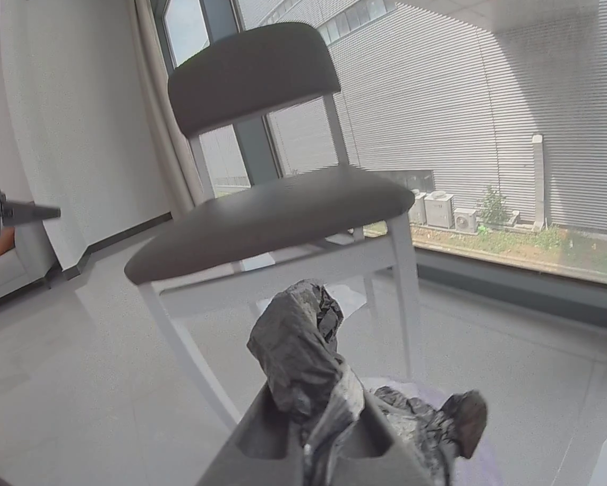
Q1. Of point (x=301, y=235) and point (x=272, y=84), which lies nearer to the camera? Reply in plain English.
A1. Between point (x=272, y=84) and point (x=301, y=235), the nearer to the camera turns out to be point (x=301, y=235).

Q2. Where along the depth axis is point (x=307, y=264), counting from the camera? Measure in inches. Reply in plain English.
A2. The depth of point (x=307, y=264) is 12.2 inches.

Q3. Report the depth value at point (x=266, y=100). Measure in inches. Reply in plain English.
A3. The camera is separated from point (x=266, y=100) by 21.3 inches.

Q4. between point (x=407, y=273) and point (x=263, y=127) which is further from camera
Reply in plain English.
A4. Between point (x=407, y=273) and point (x=263, y=127), the more distant from the lens is point (x=263, y=127).

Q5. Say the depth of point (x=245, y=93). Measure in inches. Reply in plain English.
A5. Point (x=245, y=93) has a depth from the camera of 21.2 inches.

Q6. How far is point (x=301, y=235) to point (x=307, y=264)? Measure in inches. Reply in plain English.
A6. Straight-line distance, point (x=301, y=235) to point (x=307, y=264): 1.7 inches.

